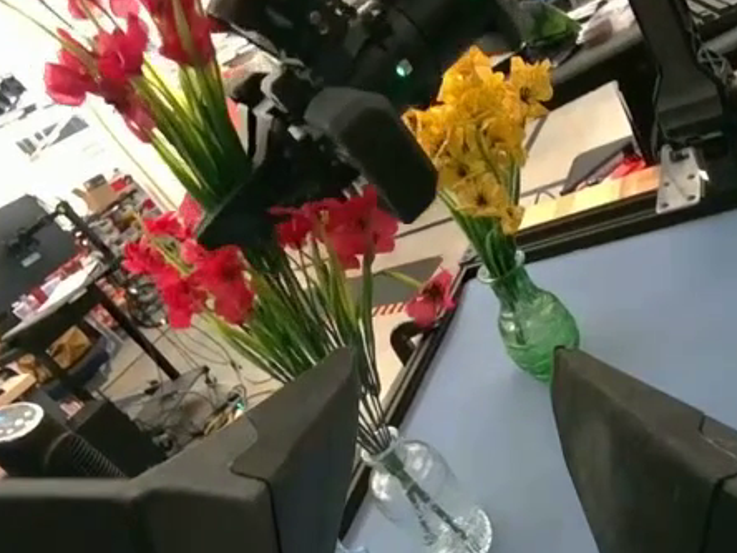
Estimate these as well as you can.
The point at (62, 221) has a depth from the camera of 345.3 centimeters.
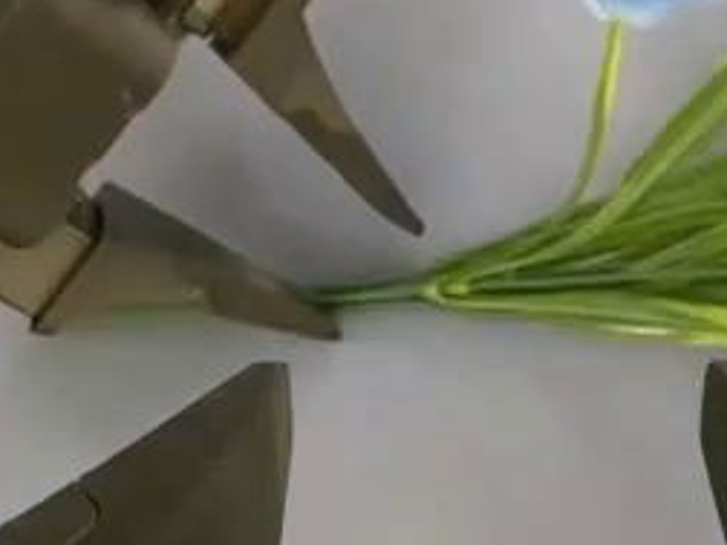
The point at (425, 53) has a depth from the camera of 28.2 centimeters.
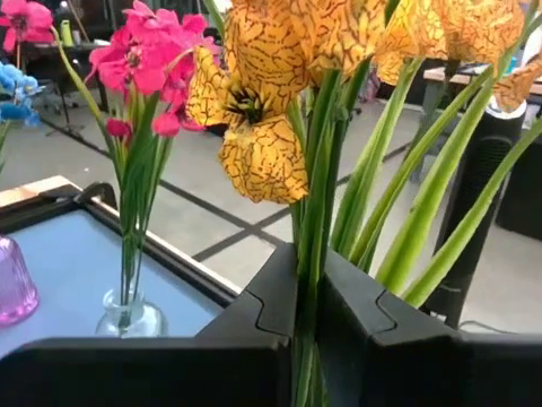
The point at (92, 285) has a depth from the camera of 51.9 centimeters.
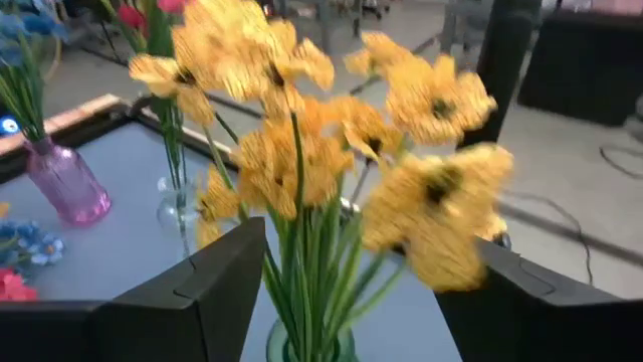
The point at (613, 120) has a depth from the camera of 203.8 centimeters.
